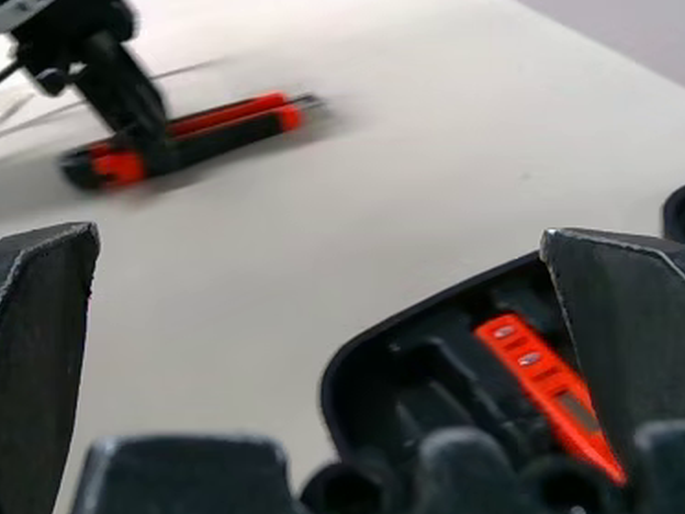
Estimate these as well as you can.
> What's the front-to-back distance from the spot at pixel x=649, y=245 to the spot at pixel x=348, y=355, relative to the camera in cm? Tell me briefly.
Approximately 16.8 centimetres.
> What's the front-to-back distance from the spot at pixel x=443, y=322 to the spot at pixel x=56, y=70, relative to the camera in cm? Tell me briefly.
Approximately 10.3 centimetres.
> What's the front-to-back distance from the spot at pixel x=594, y=316 to the spot at pixel x=410, y=412, relative to the camera in cm? Tell me briefly.
Approximately 15.4 centimetres.
> Find out if the spot at pixel x=415, y=397 is farther than 14 centimetres from the camera
(yes/no)
yes
> What is the distance between the spot at pixel x=348, y=355 and the spot at pixel x=443, y=322, measured point to point in cm? Tell me briefly.
~3.7 centimetres
